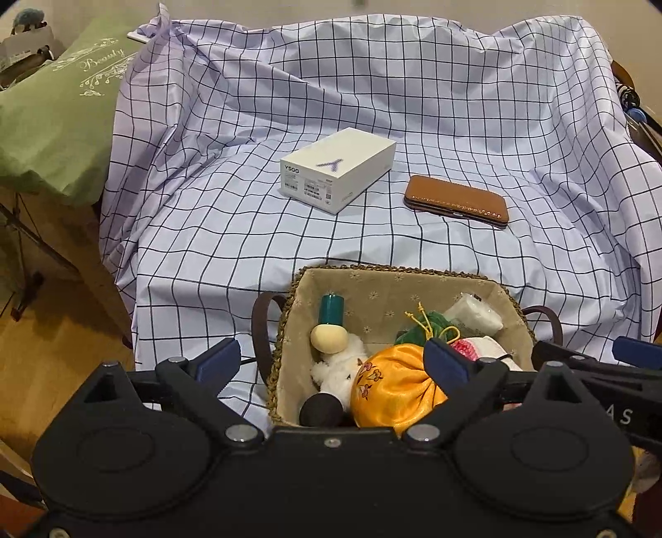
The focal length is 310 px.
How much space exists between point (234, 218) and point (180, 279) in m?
0.12

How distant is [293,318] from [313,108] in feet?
1.53

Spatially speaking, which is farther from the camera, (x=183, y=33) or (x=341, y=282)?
(x=183, y=33)

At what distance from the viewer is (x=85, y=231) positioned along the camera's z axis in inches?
17.94

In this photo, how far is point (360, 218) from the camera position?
1.290 ft

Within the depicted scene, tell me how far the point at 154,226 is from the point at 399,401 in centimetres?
38.1

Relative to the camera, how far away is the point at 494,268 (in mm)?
334

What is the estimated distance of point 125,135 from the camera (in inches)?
12.91

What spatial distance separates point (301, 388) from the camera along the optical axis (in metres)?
0.25

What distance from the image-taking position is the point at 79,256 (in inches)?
20.77

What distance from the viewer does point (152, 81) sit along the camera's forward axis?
37.8 cm

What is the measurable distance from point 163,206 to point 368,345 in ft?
1.15

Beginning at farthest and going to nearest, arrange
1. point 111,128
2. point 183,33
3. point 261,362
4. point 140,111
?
point 183,33 → point 140,111 → point 111,128 → point 261,362

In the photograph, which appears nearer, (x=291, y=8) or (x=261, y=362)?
(x=261, y=362)

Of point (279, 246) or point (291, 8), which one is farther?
point (291, 8)

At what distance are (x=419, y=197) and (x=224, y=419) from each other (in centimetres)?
39.1

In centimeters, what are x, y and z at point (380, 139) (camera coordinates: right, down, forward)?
(7.5, -21.3, 46.8)

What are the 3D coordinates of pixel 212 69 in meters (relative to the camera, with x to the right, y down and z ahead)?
(-0.250, -0.413, 0.500)

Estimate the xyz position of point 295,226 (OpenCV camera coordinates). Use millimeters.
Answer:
(-47, -54, 373)

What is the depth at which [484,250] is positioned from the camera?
35.0cm

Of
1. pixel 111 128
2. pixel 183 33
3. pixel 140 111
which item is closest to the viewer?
pixel 111 128

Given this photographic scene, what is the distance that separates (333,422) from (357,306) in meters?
0.14

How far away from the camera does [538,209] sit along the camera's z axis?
1.372 feet
